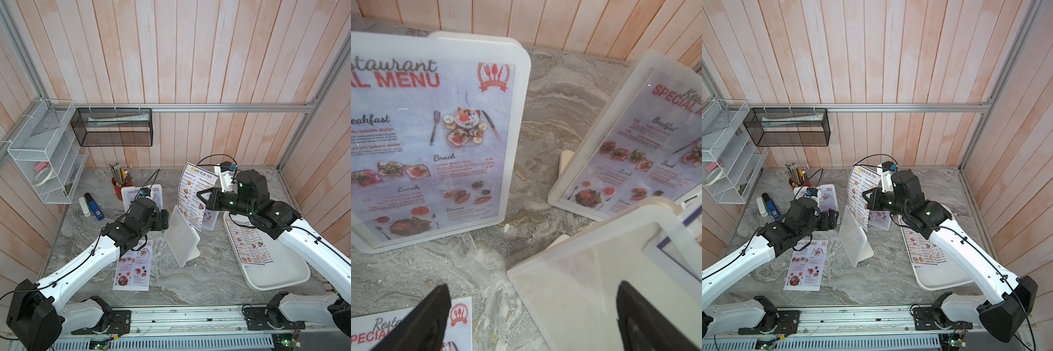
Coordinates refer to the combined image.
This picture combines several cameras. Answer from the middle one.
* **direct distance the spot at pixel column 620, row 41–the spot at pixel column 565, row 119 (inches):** 11.5
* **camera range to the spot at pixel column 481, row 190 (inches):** 8.2
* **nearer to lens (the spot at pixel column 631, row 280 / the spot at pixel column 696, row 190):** spot at pixel column 631, row 280
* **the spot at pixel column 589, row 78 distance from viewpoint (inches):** 17.9
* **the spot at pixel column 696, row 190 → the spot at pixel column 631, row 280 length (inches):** 7.7
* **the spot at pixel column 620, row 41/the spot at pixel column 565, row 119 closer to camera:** spot at pixel column 565, row 119
